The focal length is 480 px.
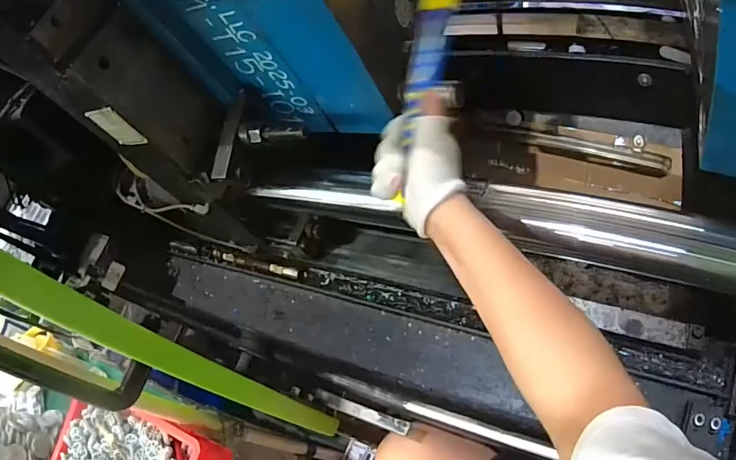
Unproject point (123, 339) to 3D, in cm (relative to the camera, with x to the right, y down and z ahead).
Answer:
(-16.9, 7.5, 30.0)

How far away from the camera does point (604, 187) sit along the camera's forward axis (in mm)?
788

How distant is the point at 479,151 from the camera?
3.103 ft

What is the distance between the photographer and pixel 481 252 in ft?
1.248

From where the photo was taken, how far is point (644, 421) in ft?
0.902

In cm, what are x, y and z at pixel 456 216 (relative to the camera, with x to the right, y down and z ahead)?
(7.3, -1.2, 39.5)

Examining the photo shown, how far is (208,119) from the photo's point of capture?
53.9 centimetres

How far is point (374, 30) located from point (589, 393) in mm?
383

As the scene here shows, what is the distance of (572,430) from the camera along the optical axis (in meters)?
0.335

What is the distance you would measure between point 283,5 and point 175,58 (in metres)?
0.152

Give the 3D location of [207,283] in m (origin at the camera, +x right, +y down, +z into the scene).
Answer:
(-0.266, 0.088, 0.773)

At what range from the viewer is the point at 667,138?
70.6cm

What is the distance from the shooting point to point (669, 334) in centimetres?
44.1

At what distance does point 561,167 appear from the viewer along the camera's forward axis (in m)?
0.829
